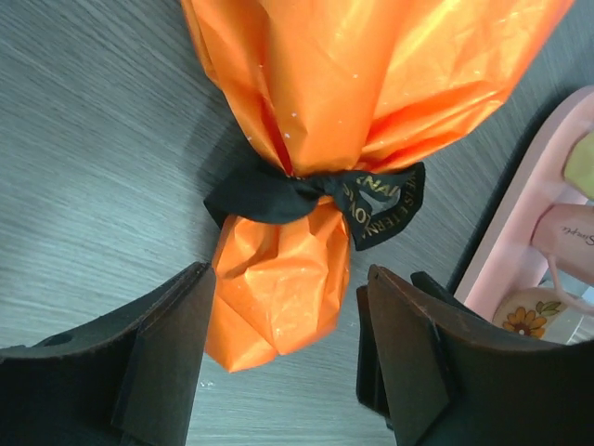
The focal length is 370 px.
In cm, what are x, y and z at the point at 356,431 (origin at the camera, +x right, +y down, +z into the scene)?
(7.7, 26.9, 47.1)

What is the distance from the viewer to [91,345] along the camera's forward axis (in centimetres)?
6.7

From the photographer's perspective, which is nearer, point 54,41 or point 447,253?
point 54,41

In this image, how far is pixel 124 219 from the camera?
202mm

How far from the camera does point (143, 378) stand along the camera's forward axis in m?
0.079

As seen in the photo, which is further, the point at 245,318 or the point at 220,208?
the point at 245,318

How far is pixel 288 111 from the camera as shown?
164 millimetres

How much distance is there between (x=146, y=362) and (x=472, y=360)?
0.220 ft

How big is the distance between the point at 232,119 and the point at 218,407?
0.790 ft

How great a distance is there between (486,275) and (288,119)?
340mm

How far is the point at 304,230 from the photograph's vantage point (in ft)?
0.654

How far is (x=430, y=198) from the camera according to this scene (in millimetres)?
339

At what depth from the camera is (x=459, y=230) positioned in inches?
15.41

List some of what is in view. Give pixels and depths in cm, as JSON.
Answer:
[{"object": "black ribbon bow", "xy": [306, 195], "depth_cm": 19.0}]

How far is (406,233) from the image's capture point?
34.3 cm

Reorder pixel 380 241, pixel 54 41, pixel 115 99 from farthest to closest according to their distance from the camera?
1. pixel 380 241
2. pixel 115 99
3. pixel 54 41

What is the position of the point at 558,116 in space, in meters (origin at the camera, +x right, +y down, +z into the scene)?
(0.258, -0.107, 0.356)

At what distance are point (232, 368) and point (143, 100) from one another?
172mm
